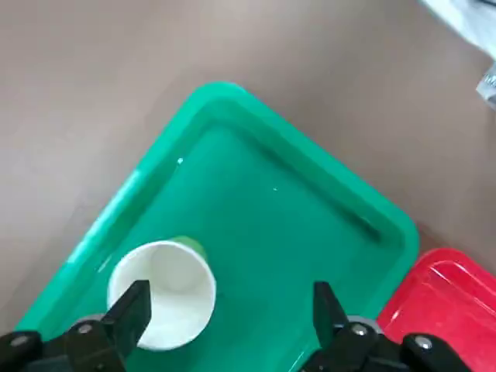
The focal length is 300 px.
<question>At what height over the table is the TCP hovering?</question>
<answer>~15.5cm</answer>
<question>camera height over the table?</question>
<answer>~31.1cm</answer>
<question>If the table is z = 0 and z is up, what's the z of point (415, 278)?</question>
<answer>~1.9cm</answer>
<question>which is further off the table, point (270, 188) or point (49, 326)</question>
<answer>point (49, 326)</answer>
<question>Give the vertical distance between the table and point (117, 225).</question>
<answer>~2.2cm</answer>
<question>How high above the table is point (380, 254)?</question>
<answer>~1.6cm</answer>
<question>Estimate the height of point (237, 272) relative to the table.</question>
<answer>~0.0cm</answer>
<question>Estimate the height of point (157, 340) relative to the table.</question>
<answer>~10.6cm</answer>
